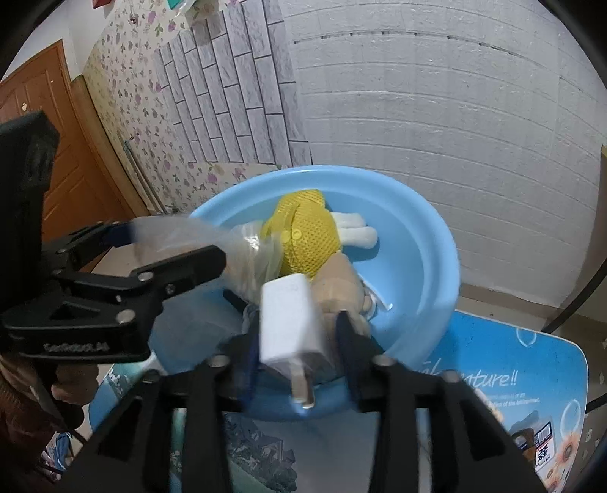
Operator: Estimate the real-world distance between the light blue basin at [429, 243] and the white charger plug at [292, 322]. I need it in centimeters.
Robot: 11.7
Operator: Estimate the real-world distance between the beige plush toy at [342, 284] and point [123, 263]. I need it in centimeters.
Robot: 174.4
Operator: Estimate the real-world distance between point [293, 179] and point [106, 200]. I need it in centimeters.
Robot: 201.0
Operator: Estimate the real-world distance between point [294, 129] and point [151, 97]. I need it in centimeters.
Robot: 75.6
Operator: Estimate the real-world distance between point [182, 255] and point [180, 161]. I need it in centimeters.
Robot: 112.6
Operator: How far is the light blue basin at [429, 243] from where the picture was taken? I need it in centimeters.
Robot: 14.9
